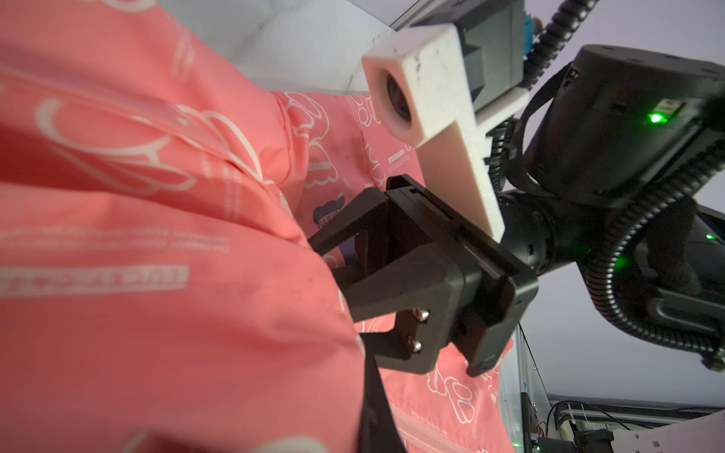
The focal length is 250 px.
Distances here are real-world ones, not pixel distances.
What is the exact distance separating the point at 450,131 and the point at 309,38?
0.213m

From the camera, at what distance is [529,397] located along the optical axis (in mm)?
520

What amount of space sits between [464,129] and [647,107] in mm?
89

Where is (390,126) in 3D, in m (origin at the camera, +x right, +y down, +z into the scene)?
(0.012, -0.037, 0.103)

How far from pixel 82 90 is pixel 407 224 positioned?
0.125 meters

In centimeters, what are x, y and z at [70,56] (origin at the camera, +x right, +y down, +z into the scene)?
(-6.9, -3.8, 6.1)

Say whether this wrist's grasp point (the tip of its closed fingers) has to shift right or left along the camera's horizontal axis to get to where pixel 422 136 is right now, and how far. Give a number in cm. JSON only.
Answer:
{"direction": "right", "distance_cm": 2.3}

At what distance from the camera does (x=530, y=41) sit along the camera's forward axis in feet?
0.326

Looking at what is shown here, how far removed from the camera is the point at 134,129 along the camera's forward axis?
0.207 ft

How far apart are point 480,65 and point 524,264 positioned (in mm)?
79

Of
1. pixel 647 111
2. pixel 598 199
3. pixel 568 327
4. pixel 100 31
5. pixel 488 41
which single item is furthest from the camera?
pixel 568 327

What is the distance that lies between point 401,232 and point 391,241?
1.5 centimetres

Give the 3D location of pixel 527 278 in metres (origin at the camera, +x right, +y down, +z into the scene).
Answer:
(0.071, 0.022, 0.108)

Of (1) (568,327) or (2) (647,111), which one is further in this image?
(1) (568,327)

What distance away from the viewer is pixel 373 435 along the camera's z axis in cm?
5.9

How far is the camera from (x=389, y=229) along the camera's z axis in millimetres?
156

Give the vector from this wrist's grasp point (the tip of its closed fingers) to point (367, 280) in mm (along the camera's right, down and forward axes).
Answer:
(3, -26, 20)

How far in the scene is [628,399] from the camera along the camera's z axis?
648 mm

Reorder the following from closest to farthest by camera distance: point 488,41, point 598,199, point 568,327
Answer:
point 488,41, point 598,199, point 568,327

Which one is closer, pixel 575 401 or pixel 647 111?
pixel 647 111

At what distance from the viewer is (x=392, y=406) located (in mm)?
179

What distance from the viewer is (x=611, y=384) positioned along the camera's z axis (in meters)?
0.653

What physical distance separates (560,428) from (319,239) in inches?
36.18

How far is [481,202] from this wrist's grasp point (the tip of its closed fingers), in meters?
0.086

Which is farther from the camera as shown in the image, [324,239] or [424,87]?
[324,239]

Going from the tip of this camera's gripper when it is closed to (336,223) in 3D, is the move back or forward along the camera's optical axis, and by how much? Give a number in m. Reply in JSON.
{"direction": "forward", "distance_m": 0.050}

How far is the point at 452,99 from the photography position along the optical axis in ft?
0.294
